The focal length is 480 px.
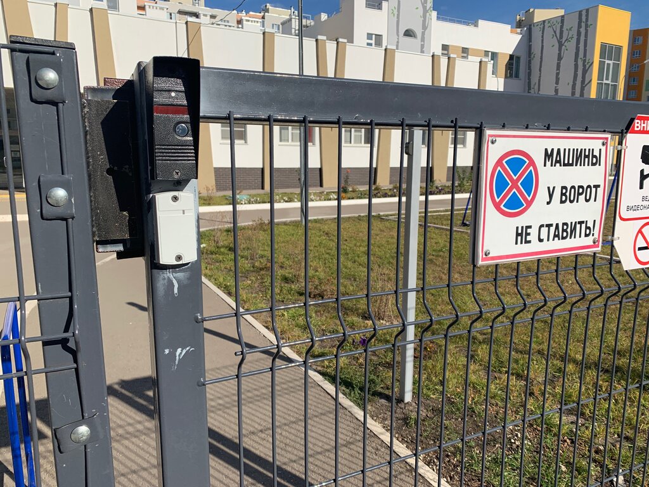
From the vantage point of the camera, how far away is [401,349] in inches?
154

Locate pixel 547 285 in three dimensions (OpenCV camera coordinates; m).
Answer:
(3.39, 0.63, 7.21)

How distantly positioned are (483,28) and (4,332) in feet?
138

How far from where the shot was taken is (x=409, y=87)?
1.50 metres

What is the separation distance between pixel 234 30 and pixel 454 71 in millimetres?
13848

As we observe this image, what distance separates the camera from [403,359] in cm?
363

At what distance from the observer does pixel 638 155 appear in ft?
6.65

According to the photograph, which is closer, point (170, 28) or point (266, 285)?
point (266, 285)

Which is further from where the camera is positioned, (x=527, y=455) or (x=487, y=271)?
(x=487, y=271)

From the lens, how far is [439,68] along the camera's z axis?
2811 centimetres

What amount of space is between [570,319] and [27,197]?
1904 mm

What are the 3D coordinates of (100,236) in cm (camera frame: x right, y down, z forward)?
(-58, -2, 123)

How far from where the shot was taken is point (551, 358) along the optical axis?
14.3ft

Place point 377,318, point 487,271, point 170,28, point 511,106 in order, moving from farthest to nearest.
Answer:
point 170,28, point 487,271, point 377,318, point 511,106

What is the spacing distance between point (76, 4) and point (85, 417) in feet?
137

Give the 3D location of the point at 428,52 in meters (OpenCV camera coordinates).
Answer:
(7.99, -14.74, 36.69)

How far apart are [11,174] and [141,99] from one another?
346 millimetres

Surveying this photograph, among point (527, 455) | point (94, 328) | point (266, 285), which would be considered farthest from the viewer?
point (266, 285)

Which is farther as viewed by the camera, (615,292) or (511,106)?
(615,292)

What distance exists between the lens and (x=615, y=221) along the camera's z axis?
2070mm

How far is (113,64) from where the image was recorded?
67.3ft

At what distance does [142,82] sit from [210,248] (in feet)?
27.9

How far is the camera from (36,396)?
3.65m
